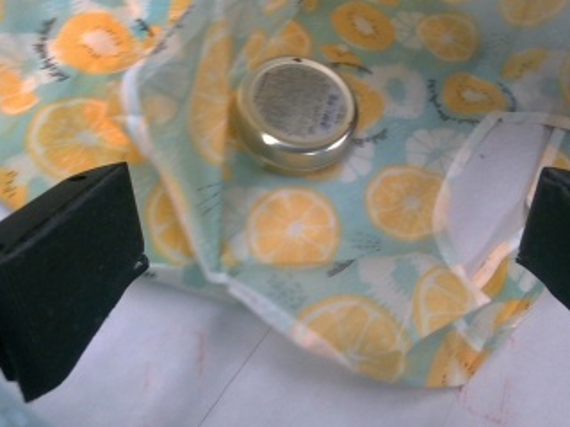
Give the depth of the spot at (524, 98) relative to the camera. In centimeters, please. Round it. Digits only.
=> 27
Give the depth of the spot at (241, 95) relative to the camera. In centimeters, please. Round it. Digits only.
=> 21
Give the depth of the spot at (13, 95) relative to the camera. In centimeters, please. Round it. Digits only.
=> 21
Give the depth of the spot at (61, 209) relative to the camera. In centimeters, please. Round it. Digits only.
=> 7
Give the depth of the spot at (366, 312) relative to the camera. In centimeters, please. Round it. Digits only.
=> 15
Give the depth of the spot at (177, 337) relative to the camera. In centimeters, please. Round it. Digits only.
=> 18
